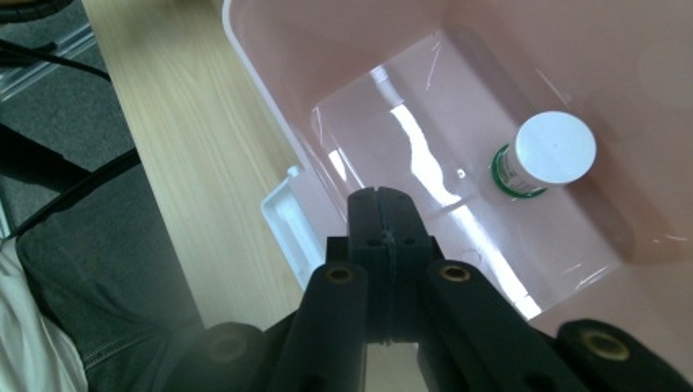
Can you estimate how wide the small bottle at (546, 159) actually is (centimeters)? That'd be about 3.6 centimeters.
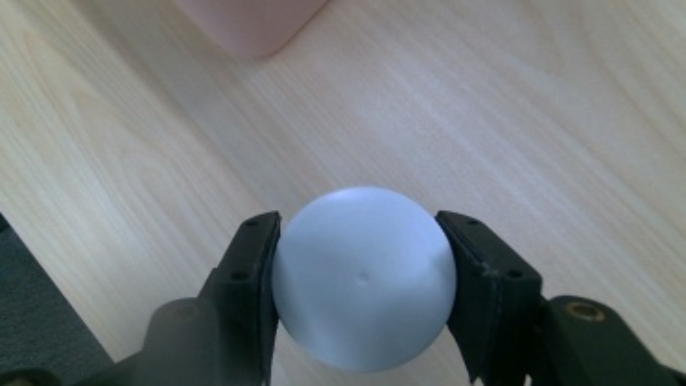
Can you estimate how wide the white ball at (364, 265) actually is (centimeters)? That'd be about 3.9 centimeters.
